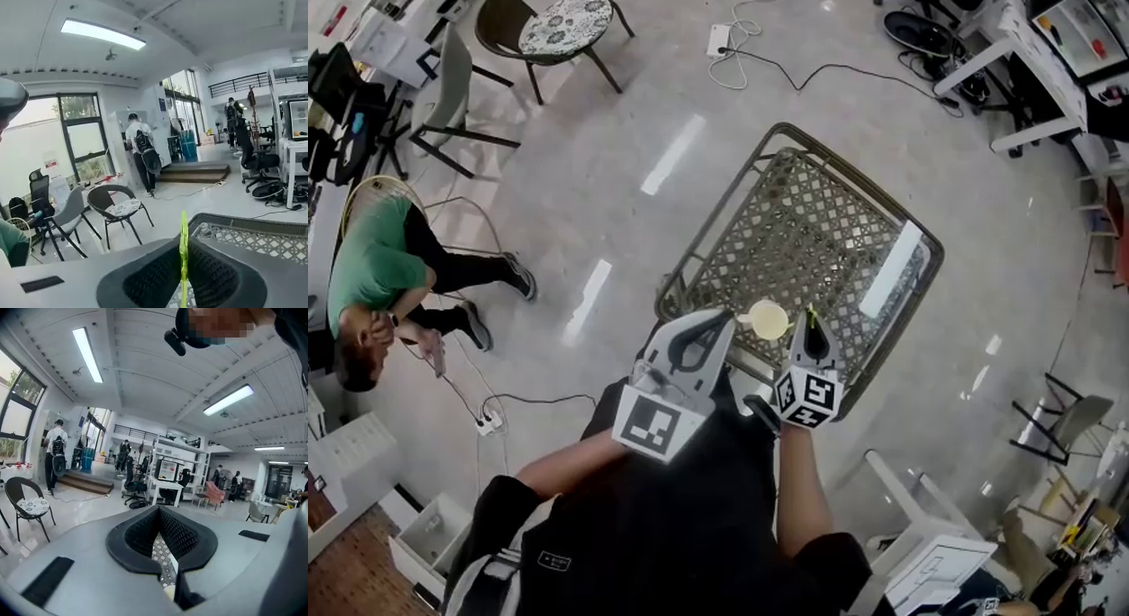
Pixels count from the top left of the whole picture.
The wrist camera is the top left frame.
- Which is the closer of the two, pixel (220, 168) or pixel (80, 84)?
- The closer one is pixel (220, 168).
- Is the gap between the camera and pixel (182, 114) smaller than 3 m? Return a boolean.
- false
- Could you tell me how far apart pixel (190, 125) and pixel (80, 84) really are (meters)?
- approx 4.35 m
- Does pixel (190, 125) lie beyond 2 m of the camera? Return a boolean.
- true
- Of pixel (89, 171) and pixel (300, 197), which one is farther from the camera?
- Looks like pixel (89, 171).
